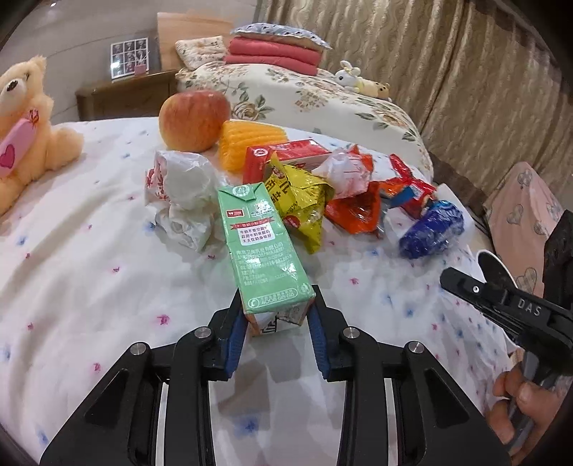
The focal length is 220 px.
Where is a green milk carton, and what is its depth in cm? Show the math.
Location: (257, 244)
Endpoints: (230, 254), (291, 240)
Size in the image = sqrt((291 - 230)^2 + (254 - 240)^2) = 63 px
Real size ≈ 3.1 cm
Distance = focal length * real size / size in the image = 220 * 3.1 / 63 = 10.8 cm
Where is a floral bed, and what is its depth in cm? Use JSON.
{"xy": [322, 97], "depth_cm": 80.6}
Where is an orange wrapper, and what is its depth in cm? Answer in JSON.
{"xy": [354, 212], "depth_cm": 19.1}
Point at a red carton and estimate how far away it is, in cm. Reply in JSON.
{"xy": [286, 154], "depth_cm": 18.9}
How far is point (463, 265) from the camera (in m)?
0.20
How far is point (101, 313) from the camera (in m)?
0.10
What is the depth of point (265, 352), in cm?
11.6
